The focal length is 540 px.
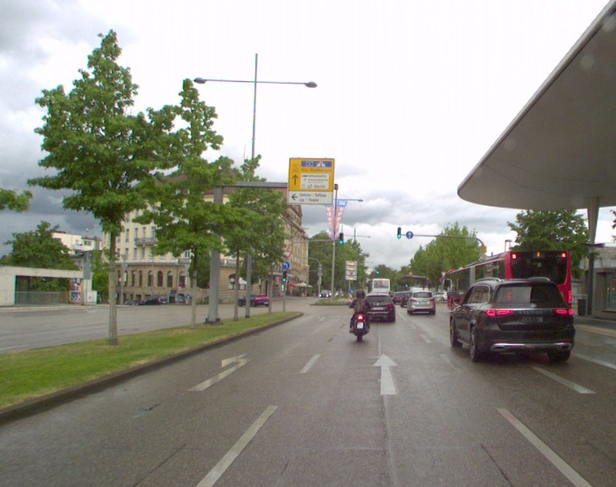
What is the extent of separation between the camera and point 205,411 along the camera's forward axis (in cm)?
699

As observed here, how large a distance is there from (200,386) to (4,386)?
9.61ft

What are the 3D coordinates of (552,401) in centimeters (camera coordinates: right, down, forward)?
(343, 216, 698)

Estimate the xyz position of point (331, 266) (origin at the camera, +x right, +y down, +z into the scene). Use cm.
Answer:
(326, 293, 6515)

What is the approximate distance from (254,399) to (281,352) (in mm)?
5919

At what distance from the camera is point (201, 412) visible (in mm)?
6940

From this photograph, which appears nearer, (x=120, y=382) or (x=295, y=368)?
(x=120, y=382)

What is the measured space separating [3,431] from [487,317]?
8.12m

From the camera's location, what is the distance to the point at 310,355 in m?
13.0

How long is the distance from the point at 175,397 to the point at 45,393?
1744 millimetres

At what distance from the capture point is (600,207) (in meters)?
30.2

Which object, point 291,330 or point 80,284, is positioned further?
point 80,284

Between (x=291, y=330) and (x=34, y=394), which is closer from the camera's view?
(x=34, y=394)

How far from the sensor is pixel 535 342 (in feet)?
32.1

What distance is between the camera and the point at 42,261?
6188 centimetres

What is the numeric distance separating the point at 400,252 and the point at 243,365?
3174 cm

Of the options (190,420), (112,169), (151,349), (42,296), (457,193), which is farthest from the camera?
(42,296)

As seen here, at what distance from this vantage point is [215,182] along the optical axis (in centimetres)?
2012

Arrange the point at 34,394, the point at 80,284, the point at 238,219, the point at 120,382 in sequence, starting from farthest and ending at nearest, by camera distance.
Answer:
the point at 80,284, the point at 238,219, the point at 120,382, the point at 34,394

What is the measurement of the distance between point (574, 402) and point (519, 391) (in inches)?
41.2

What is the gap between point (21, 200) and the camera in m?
9.16

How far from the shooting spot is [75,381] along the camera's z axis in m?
8.73

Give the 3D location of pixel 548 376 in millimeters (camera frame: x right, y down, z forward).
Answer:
(4337, 2340, 9017)
